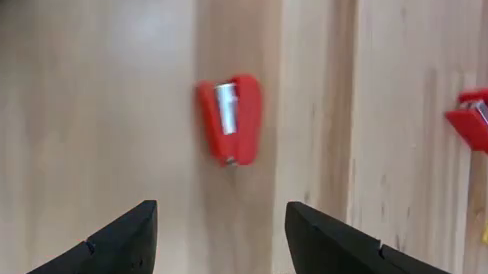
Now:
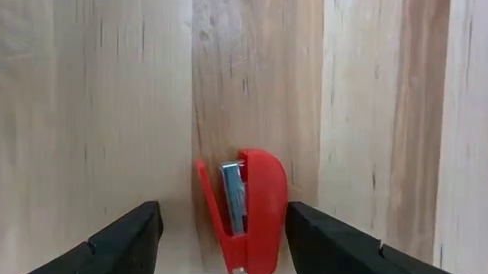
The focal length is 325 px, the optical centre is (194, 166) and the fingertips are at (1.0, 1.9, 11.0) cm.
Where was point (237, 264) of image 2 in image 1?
[228, 154]
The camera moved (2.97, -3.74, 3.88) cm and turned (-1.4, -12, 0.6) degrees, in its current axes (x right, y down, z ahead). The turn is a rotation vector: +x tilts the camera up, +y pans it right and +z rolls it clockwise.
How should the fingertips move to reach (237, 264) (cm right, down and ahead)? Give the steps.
Same point in image 1: (228, 154)
Lens distortion: small
Without the rotation = (228, 154) rotated by (1.4, 12, -0.6) degrees = (299, 145)
Disparity in y = 145 − 264 = -119 px
Pixels from centre = 145 − 166 = -21 px
Depth = (focal length × move down − pixels from centre × move ahead) ÷ disparity = (325 × (-3.74) − (-21) × 3.88) ÷ (-119) = (-1215.5 − (-81.48)) ÷ (-119) = -1134.02 ÷ (-119) = 9.5 cm
Right of the camera = (x − centre x) × depth ÷ focal length = (237 − 194) × 9.5 ÷ 325 = 1.3 cm
Down from the camera = (y − centre y) × depth ÷ focal length = (264 − 166) × 9.5 ÷ 325 = 2.9 cm
Offset = (right, down, depth) − fingertips = (1.3, 2.9, 9.5) − (1.0, 1.9, 11.0) = (0.3, 1.0, -1.5) cm
Between the fingers? yes
